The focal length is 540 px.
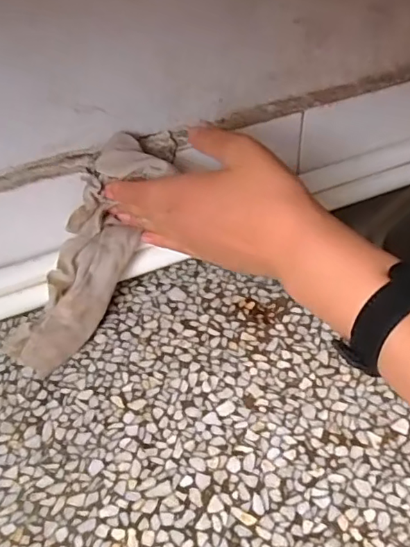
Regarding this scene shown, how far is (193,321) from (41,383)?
125mm

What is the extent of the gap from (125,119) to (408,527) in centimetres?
34.2

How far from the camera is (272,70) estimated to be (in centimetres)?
45.6

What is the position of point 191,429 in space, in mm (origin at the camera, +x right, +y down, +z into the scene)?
(-9, 105, 362)

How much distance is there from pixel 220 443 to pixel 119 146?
0.226 meters

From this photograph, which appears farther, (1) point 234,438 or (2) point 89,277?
(2) point 89,277

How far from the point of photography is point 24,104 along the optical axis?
385 millimetres

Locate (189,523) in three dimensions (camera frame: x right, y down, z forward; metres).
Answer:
(-0.009, 0.148, 0.316)

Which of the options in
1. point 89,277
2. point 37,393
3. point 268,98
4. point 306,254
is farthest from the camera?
point 268,98

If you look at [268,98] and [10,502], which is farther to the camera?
[268,98]

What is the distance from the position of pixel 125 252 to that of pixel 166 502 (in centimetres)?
19.4

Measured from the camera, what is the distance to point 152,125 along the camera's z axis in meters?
0.439

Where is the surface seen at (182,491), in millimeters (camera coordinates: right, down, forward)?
(-14, 135, 330)

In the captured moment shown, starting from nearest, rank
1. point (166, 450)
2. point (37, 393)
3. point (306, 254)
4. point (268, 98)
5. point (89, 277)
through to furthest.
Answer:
point (306, 254), point (166, 450), point (37, 393), point (89, 277), point (268, 98)

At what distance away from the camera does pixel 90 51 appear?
0.379m

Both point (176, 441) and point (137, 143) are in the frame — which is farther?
point (137, 143)

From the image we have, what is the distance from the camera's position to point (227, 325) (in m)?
0.430

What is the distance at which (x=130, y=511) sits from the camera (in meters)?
0.322

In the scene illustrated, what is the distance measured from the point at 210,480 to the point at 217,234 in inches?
6.14

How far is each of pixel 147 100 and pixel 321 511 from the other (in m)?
0.316

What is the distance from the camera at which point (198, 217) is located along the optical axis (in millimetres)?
357

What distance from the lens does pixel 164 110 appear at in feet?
1.429

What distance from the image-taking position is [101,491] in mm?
332
